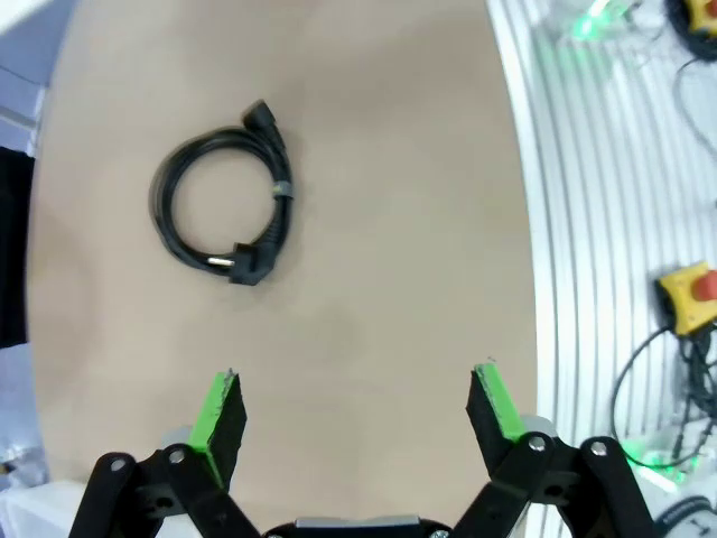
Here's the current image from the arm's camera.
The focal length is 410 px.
How far would I have to move to get from the yellow emergency-stop box at (686,300) to the spot at (396,95) in a straight line? A rough figure will do. Write numbers in words. Answer: forty-four centimetres
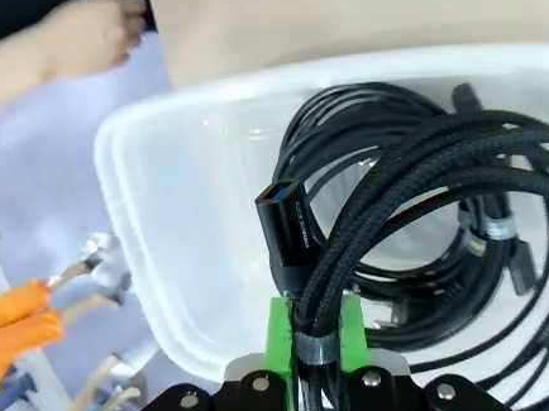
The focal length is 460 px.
How far would I have to move to get from the spot at (32,292) to the spot at (387,301) in a straight line? A rough figure will do. Write numbers in words. Answer: one hundred ninety-six centimetres
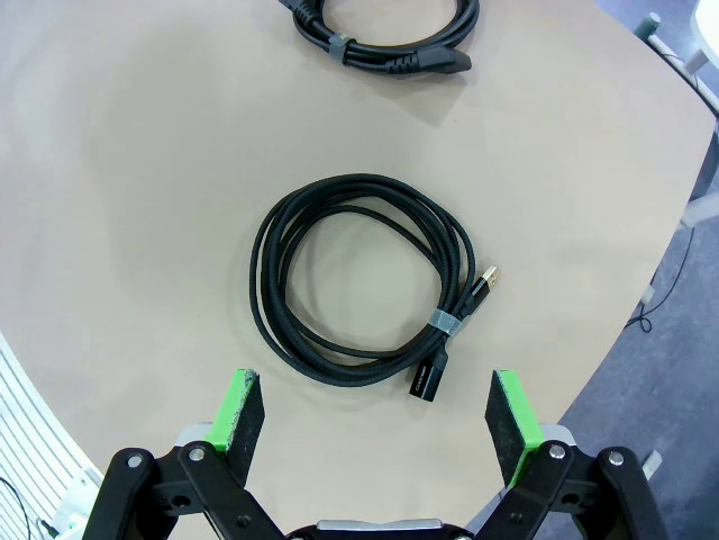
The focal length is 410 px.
How far would I have to move to get from the braided coil at (272,288) to the spot at (667,159) in a straight line? A rough figure will do. Write numbers in words. Answer: thirty-two centimetres
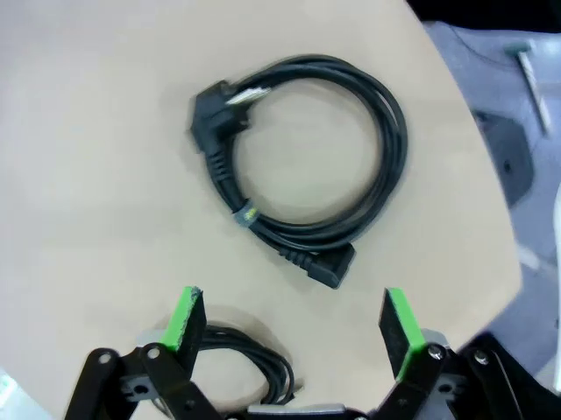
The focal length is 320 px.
How far would I have to move to get from the spot at (243,227) to the spot at (280,355) in a straight line? A rough figure will do. Write numbers in words. Answer: fourteen centimetres
